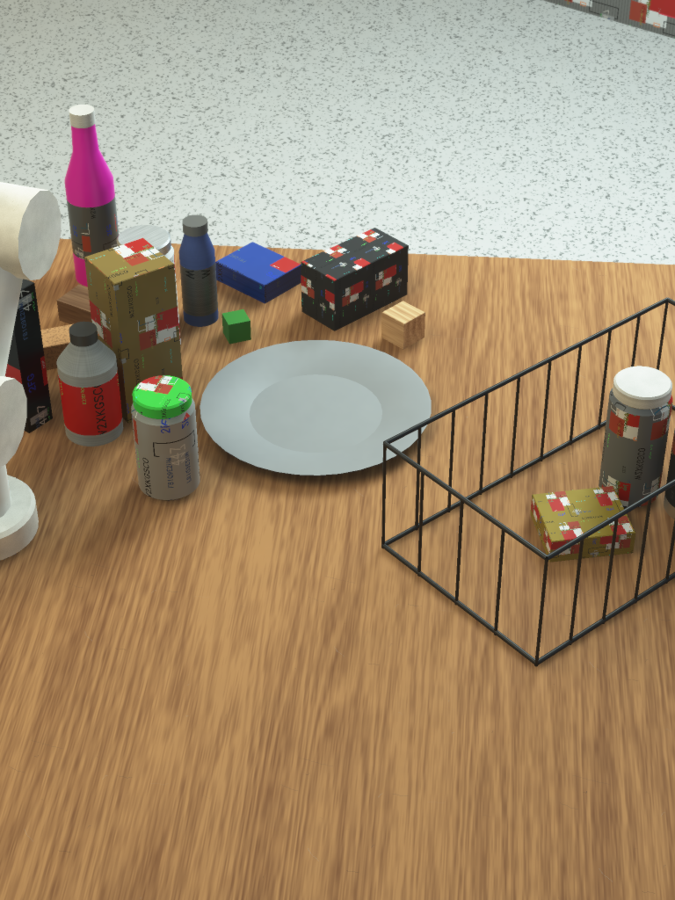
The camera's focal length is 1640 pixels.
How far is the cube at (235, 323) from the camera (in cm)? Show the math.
True span: about 3.7 cm
Edges: (233, 311), (239, 341)
Span in pixels = sqrt((239 - 233)^2 + (341 - 311)^2) = 31 px
Depth = focal length * true span / span in pixels = 1640 * 3.7 / 31 = 195.7 cm
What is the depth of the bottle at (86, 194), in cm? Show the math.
True span: about 5.9 cm
Edges: (66, 197), (114, 192)
Span in pixels = sqrt((114 - 66)^2 + (197 - 192)^2) = 48 px
Depth = focal length * true span / span in pixels = 1640 * 5.9 / 48 = 201.6 cm
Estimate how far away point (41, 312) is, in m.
2.038
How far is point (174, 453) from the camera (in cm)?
169.9
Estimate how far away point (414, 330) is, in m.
1.968
